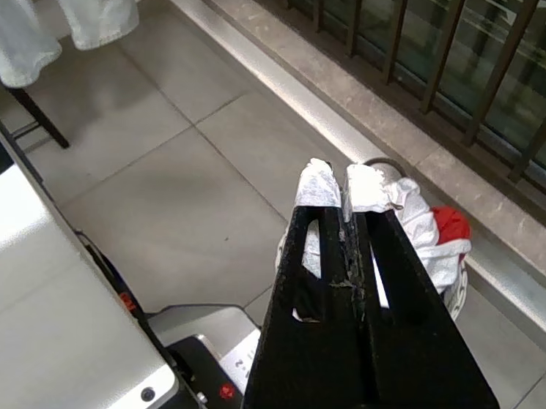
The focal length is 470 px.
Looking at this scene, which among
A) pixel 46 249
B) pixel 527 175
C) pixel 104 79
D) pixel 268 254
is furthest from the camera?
pixel 104 79

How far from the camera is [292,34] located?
1.351 m

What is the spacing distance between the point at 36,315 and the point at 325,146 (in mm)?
1266

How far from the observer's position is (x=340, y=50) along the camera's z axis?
4.051 feet

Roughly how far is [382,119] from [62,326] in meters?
1.030

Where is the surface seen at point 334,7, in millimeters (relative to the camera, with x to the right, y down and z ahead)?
(159, -506, 1198)

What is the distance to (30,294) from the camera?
0.230 metres

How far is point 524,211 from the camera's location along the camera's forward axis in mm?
1004

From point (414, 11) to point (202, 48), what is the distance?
0.977m

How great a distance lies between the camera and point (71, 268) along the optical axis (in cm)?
23.9

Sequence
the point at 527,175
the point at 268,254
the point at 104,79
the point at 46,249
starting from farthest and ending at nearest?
the point at 104,79, the point at 268,254, the point at 527,175, the point at 46,249

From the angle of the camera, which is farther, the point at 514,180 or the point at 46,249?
the point at 514,180

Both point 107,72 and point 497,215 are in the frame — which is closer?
point 497,215

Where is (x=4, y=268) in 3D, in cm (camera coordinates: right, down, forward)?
(-11.7, 2.8, 21.4)

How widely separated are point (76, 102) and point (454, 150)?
4.163 ft

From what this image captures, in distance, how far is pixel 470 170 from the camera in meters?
1.069

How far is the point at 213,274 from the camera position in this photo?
129.6 centimetres

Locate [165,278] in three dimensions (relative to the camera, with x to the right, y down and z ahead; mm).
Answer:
(-287, 198, 1302)

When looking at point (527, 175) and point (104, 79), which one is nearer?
point (527, 175)

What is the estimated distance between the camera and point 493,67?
0.897 meters

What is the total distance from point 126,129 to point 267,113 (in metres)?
0.465

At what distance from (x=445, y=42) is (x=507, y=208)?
0.383m

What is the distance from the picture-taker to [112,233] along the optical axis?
1391mm
